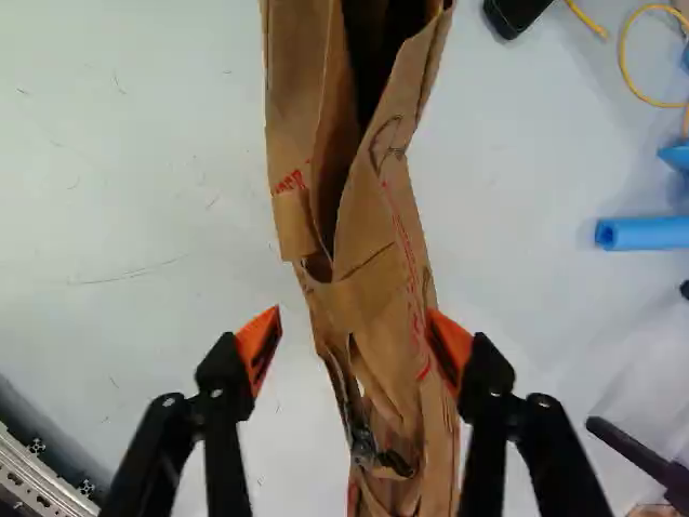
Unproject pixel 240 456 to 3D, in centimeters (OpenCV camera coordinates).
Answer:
(-3.7, 7.1, 9.0)

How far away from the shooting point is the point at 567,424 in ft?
0.313

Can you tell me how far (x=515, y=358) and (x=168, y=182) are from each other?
64.1 centimetres

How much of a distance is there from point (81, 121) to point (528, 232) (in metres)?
0.655

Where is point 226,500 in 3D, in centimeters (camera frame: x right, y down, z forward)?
(-3.6, 7.5, 7.7)

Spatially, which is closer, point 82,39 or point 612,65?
point 82,39

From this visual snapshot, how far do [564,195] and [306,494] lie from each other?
723 mm

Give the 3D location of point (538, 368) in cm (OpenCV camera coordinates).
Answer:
(38.0, 21.6, 48.1)

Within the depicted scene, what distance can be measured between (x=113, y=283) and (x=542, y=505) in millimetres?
493

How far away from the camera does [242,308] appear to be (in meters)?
0.398

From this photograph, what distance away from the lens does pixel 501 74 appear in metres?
0.370

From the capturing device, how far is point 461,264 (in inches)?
16.57

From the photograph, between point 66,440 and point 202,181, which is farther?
point 66,440

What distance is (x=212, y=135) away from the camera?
1.142 ft

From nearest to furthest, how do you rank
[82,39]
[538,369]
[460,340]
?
[460,340]
[82,39]
[538,369]

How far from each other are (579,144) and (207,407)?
583mm

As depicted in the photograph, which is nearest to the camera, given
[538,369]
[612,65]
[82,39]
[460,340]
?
[460,340]

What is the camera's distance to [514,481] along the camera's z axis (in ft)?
1.765

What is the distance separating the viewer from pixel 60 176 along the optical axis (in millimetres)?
337

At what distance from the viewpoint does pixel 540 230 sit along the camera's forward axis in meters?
0.425

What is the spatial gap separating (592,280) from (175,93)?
726mm

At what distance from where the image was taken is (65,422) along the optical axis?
40.5cm
